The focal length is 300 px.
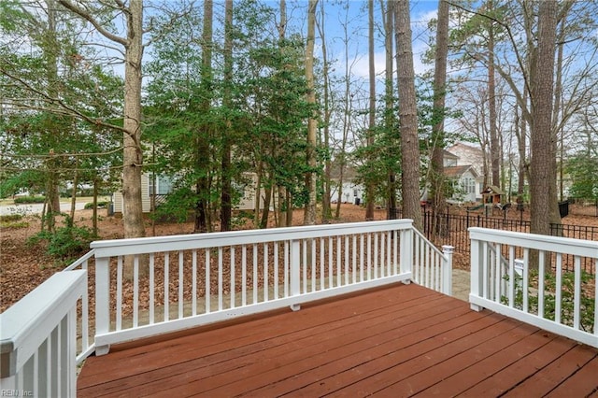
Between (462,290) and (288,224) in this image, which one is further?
(288,224)

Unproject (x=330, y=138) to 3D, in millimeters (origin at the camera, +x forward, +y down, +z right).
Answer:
(10609, -2158, 1121)

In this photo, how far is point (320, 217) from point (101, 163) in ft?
23.6

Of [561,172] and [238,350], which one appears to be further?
[561,172]

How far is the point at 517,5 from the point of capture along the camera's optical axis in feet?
21.4

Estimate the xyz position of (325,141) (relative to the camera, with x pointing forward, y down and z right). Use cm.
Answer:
(983, -191, 88)

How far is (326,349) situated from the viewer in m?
2.27

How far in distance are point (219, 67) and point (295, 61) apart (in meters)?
1.68

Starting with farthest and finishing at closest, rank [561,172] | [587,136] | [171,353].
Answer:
[561,172] > [587,136] > [171,353]

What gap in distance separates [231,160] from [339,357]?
5.52 m

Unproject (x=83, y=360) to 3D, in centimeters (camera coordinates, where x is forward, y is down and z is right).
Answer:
(218, 119, -159)

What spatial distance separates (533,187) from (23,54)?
9.68m

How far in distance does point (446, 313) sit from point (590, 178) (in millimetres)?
16808

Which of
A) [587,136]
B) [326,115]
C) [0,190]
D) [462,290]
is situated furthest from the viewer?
[587,136]

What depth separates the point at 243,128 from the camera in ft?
20.2

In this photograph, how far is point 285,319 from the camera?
282cm

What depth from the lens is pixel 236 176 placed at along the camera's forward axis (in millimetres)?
7004

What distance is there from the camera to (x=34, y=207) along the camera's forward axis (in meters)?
8.45

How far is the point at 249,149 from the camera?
6.57 metres

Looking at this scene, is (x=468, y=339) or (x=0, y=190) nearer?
(x=468, y=339)

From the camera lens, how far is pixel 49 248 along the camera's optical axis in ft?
21.6

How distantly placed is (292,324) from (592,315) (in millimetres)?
2588

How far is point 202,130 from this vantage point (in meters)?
6.59
